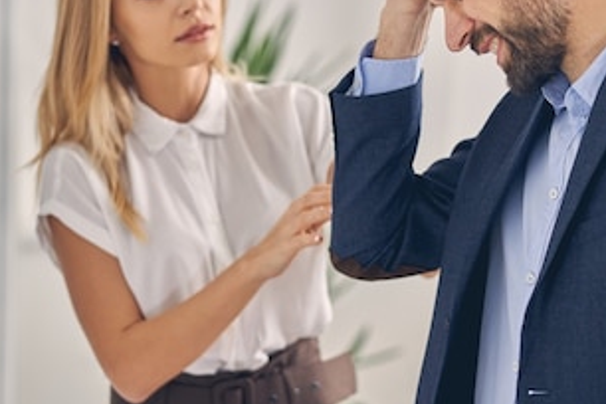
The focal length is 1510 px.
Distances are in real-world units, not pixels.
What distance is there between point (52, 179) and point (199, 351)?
35 cm

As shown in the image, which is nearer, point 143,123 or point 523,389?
point 523,389

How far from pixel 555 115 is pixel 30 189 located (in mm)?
2703

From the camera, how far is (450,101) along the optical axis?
4.13m

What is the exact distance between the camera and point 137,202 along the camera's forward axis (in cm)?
232

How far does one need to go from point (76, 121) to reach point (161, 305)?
31 centimetres

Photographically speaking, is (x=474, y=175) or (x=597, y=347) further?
(x=474, y=175)

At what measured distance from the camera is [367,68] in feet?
5.88

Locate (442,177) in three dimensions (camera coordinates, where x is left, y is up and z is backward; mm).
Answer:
(-175, 31, -1888)

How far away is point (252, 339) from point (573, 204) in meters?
0.93

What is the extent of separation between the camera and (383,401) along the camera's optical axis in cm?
424

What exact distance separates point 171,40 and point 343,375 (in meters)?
0.58

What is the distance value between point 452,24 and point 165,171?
81 cm

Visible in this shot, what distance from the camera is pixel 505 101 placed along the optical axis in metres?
1.75

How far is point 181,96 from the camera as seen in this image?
2.39 metres

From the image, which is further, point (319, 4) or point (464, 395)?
point (319, 4)

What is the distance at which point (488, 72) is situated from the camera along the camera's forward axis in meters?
4.16

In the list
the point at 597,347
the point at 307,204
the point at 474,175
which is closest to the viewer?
the point at 597,347

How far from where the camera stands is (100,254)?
7.51 ft

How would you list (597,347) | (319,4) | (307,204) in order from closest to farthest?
1. (597,347)
2. (307,204)
3. (319,4)

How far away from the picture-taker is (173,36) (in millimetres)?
2320

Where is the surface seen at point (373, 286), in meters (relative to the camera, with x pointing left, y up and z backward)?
(-0.20, -0.23, -4.19)

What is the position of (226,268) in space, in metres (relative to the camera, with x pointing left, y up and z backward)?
(0.11, -0.10, -2.25)
